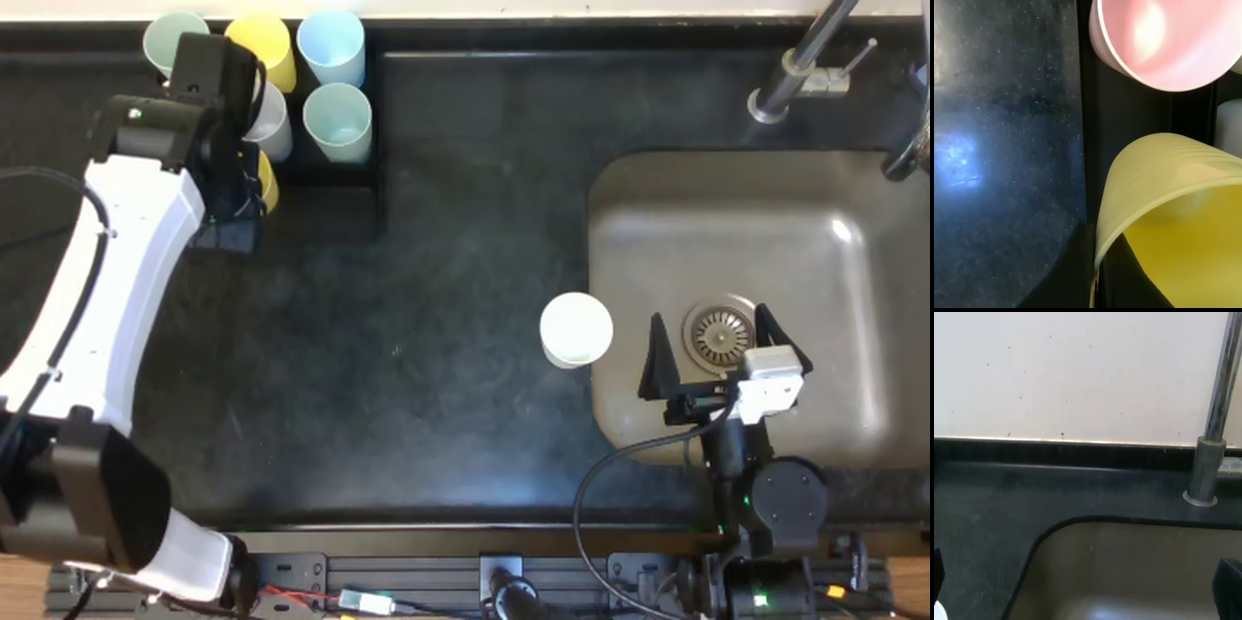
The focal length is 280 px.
Operator: Tell me whether the faucet at (1216, 440) sits left of the fingers. Return JSON.
Robot: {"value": false}
